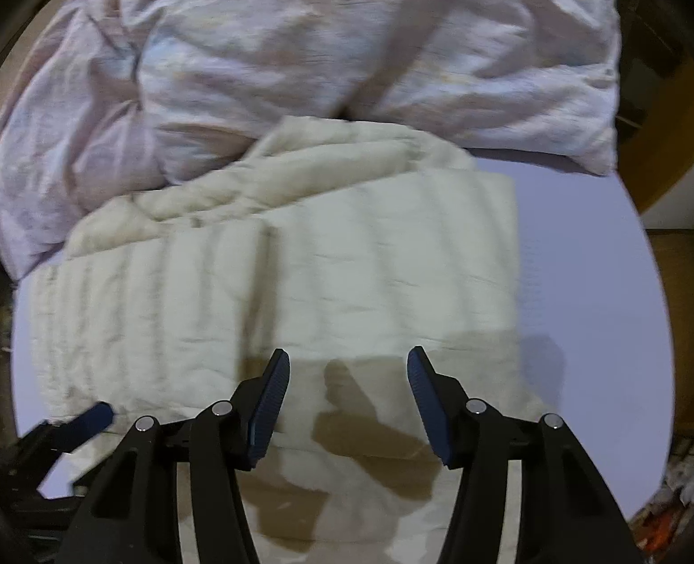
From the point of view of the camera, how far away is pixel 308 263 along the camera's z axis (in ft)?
0.674

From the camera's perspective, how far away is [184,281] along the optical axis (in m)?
0.189

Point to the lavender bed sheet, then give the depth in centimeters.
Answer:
(581,271), 18.9 centimeters

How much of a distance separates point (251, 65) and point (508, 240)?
0.820 feet

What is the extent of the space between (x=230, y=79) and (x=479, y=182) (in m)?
0.233

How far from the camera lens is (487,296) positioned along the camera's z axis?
177mm

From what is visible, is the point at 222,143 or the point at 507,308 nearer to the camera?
the point at 507,308

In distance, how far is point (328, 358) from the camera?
182 millimetres

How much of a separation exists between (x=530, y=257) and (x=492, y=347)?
9.3 cm

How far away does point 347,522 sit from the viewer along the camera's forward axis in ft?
0.458

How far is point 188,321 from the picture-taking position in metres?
0.189

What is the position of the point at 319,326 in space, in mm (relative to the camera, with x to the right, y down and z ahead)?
(-19, 31, 190)

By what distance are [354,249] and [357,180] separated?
0.193 ft

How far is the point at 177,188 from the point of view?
0.241 m

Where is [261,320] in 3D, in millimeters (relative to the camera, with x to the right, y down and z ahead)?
(-62, 28, 194)

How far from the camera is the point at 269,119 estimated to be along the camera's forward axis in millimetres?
216
